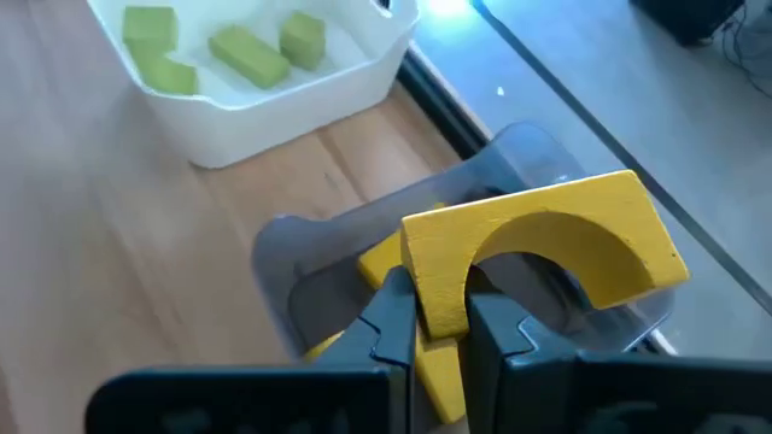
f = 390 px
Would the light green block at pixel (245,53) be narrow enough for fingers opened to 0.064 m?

Yes.

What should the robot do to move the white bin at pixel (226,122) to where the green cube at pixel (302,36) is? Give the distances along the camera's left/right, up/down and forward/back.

Right: 0.030 m, up: 0.089 m, forward: 0.076 m.

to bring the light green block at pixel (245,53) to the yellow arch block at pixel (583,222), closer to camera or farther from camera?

Closer.

